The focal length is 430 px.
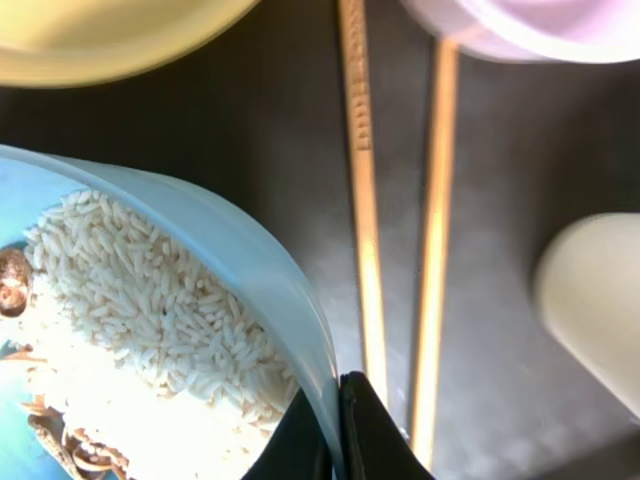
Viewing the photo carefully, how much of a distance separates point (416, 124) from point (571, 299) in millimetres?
82

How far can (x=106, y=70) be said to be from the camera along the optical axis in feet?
0.417

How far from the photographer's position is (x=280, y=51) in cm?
14.5

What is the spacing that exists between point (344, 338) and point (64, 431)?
0.316 feet

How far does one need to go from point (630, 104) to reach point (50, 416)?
0.227 metres

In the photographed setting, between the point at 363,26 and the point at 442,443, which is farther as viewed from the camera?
the point at 442,443

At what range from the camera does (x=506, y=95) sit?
0.509 ft

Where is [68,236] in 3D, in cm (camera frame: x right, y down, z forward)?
(-7.1, -0.1, 12.4)

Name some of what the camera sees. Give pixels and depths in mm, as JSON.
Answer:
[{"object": "pale blue bowl", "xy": [100, 320], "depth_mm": 127}]

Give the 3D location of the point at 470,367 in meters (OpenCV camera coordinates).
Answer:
(0.062, 0.052, 0.177)

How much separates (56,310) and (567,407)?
201 millimetres

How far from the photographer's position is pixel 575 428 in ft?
0.616

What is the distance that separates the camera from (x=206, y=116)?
5.79 inches

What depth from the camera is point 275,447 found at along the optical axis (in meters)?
0.065

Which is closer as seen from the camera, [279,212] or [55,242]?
[55,242]

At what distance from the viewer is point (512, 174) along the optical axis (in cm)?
16.1

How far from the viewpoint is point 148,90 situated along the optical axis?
5.66 inches

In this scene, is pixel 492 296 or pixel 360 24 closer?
pixel 360 24
